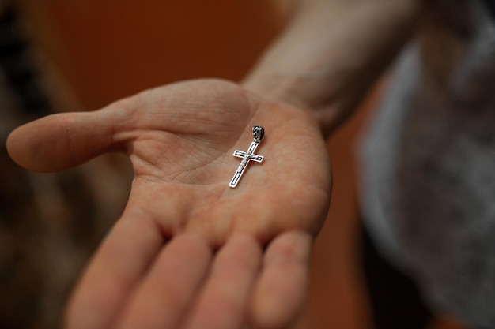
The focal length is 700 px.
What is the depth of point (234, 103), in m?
0.294
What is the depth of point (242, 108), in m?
0.296
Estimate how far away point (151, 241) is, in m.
0.235
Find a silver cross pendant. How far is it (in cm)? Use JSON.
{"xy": [248, 155], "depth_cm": 28.1}
